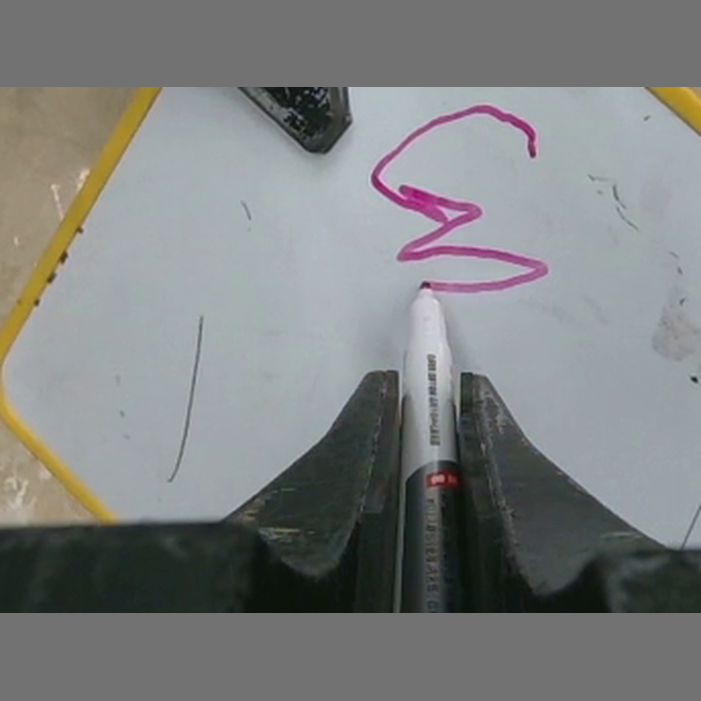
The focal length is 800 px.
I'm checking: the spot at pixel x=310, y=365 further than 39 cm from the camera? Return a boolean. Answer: False
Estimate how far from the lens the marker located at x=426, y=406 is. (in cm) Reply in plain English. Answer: The marker located at x=426, y=406 is at a depth of 13.7 cm.
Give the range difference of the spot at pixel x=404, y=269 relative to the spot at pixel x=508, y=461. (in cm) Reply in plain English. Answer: Along the optical axis, the spot at pixel x=404, y=269 is offset behind the spot at pixel x=508, y=461 by 9.9 cm.
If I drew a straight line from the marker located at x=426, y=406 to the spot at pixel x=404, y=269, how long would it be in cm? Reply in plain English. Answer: The distance of the marker located at x=426, y=406 from the spot at pixel x=404, y=269 is about 6.7 cm.
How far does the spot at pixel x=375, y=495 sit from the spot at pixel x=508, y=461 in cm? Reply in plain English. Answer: Taking depth into account, the spot at pixel x=508, y=461 and the spot at pixel x=375, y=495 are 1.8 cm apart.
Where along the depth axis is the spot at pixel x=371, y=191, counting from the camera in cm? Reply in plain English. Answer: The distance from the camera to the spot at pixel x=371, y=191 is 19.6 cm.
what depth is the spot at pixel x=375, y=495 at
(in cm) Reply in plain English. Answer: The spot at pixel x=375, y=495 has a depth from the camera of 9.1 cm.
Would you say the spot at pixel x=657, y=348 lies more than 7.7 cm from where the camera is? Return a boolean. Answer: True
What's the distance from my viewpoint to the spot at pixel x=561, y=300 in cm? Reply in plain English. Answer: The camera sees the spot at pixel x=561, y=300 at a depth of 18.2 cm.
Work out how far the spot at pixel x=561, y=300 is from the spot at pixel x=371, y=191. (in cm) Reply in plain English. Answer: distance from the spot at pixel x=561, y=300 to the spot at pixel x=371, y=191 is roughly 5.3 cm
